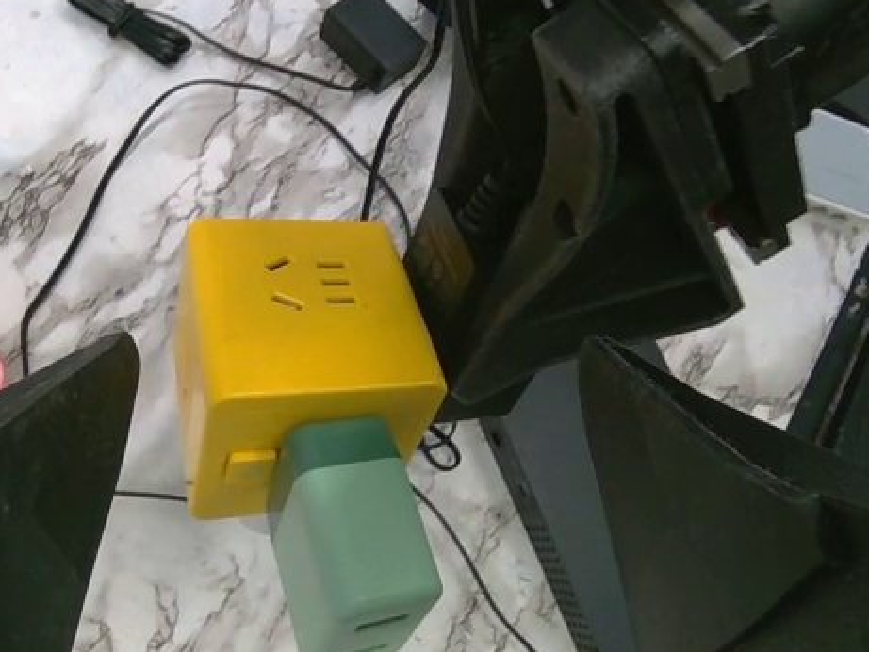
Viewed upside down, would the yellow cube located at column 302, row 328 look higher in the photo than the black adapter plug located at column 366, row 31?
Yes.
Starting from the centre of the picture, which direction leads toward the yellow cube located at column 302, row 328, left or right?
Left.
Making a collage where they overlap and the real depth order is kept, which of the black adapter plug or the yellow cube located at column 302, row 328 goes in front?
The yellow cube.
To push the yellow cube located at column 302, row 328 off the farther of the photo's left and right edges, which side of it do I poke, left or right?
Left.
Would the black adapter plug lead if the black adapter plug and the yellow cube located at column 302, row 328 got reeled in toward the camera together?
No.
